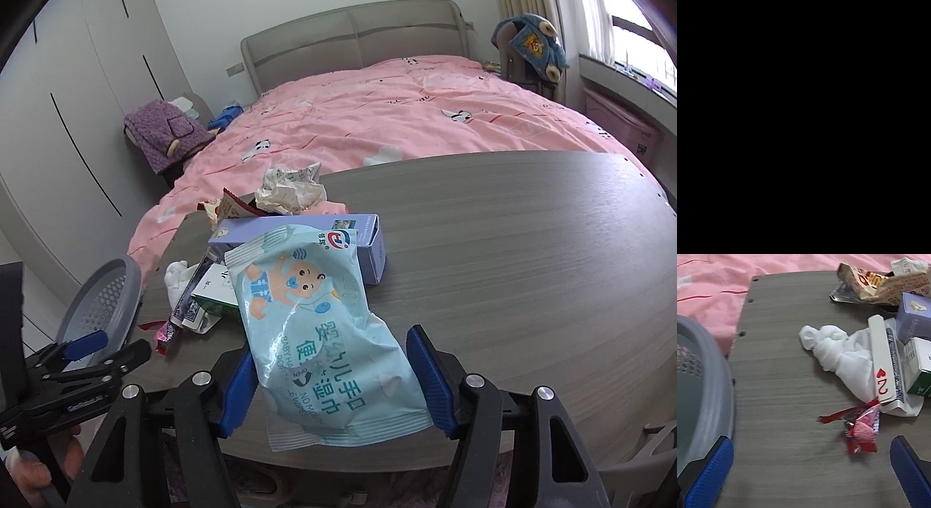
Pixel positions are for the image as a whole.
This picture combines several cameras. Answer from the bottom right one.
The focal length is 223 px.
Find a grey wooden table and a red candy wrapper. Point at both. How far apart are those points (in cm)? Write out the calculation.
Grey wooden table: at (792, 482), depth ~ 13.7 cm
Red candy wrapper: at (861, 428), depth ~ 13.3 cm
Offset in the image plane ~ 5.7 cm
Depth offset = 13.7 - 13.3 = 0.4 cm
Straight-line distance = sqrt(offset in the image plane**2 + depth offset**2) = sqrt(5.7**2 + 0.4**2) = 5.7 cm
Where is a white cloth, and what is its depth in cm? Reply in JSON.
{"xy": [840, 352], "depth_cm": 16.5}
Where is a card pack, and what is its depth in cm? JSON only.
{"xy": [885, 363], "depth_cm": 15.4}
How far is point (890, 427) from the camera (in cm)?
15.5
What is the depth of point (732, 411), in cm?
15.5
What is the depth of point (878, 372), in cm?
15.3
